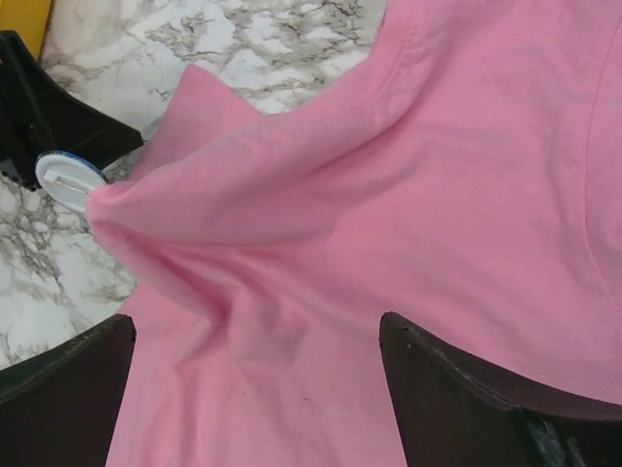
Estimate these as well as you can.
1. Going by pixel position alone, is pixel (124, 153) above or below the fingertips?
Pixel (124, 153) appears above the fingertips in the picture.
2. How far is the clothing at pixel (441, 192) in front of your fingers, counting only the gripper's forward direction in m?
About 0.129 meters, forward only.
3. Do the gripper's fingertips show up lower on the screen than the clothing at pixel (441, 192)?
Yes.
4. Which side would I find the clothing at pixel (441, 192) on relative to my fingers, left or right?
It's right for the clothing at pixel (441, 192).
